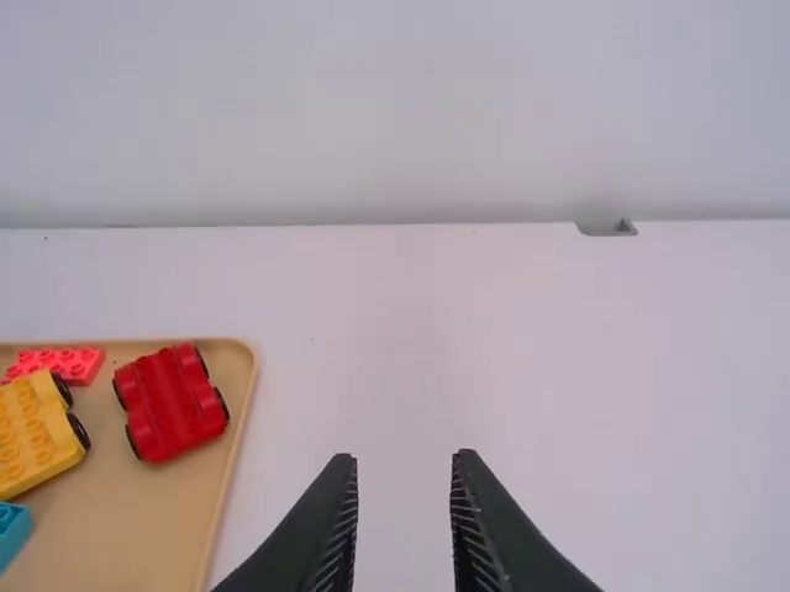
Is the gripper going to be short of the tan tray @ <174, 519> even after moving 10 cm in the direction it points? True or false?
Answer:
true
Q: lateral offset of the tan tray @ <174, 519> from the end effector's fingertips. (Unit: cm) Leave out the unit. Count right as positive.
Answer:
-14.2
